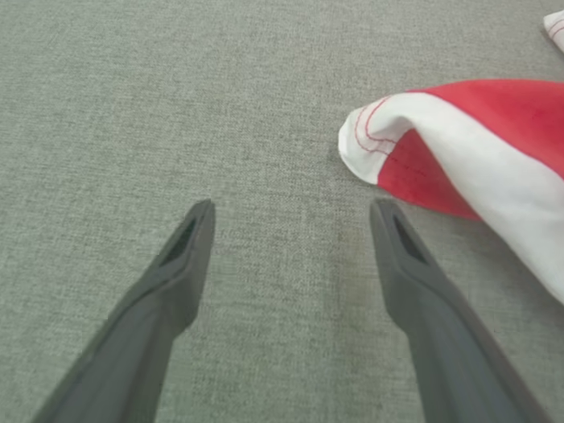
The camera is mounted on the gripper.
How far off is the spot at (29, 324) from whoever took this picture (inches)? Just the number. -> 5.1
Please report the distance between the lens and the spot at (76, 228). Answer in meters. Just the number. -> 0.144
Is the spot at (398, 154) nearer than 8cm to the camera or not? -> nope
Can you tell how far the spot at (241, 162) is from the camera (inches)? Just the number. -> 6.2
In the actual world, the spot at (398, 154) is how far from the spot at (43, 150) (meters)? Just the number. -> 0.144
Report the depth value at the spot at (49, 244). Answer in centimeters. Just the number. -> 14.2
